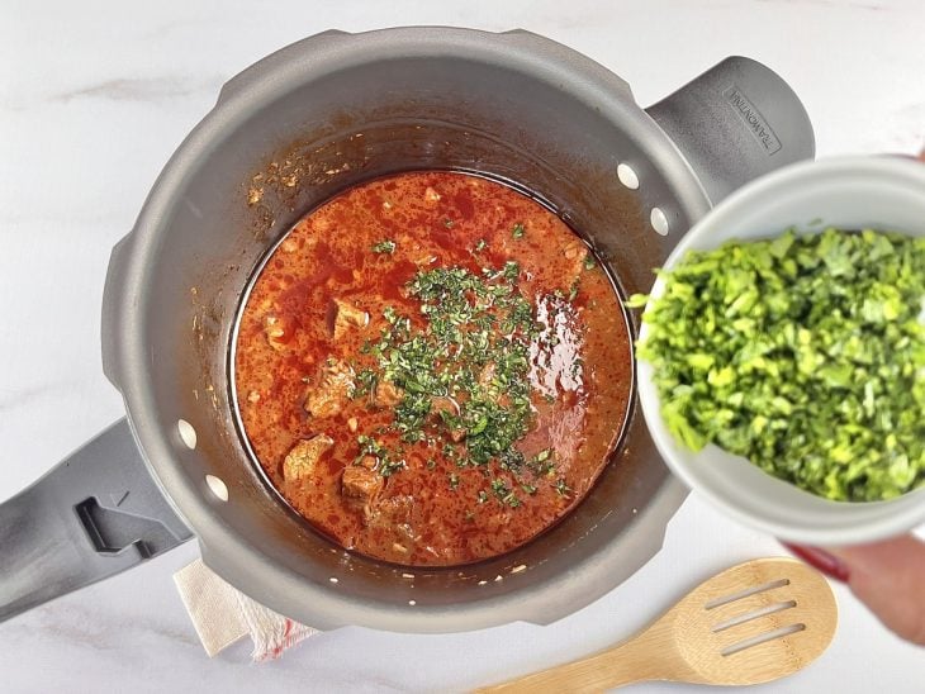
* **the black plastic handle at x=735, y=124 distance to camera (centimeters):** 49.5
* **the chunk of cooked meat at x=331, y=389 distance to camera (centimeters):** 55.7
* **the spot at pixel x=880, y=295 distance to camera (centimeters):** 40.4
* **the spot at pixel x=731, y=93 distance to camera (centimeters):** 49.8
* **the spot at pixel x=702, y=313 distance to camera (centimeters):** 41.8
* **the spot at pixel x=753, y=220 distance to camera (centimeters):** 42.5
